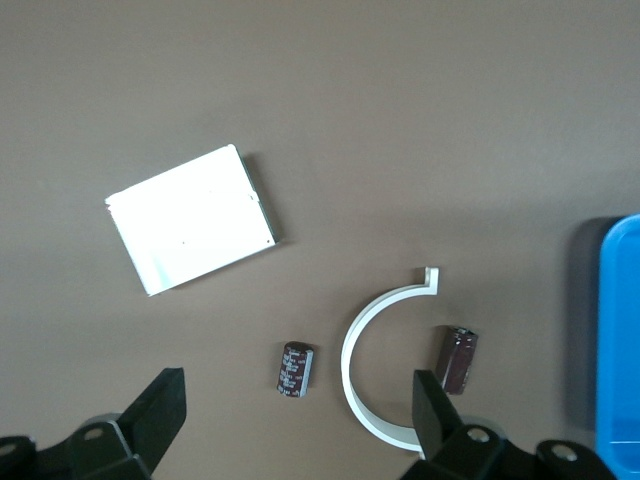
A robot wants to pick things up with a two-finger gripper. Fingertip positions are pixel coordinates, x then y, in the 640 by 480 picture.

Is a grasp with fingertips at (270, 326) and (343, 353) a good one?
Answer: No

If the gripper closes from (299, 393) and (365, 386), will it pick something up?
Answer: No

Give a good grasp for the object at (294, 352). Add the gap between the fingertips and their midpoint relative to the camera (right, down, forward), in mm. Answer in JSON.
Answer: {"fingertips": [[272, 360], [320, 369]], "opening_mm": 51, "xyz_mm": [-28, 124, 396]}

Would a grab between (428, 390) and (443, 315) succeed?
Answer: No

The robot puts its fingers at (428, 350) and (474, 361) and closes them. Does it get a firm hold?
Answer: Yes

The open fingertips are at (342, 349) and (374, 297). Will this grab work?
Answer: No

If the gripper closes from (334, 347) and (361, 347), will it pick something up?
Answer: Yes

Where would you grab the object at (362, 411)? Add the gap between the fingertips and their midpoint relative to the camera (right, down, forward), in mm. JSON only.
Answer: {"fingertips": [[332, 344], [362, 348]], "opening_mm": 30, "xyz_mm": [25, 104, 395]}

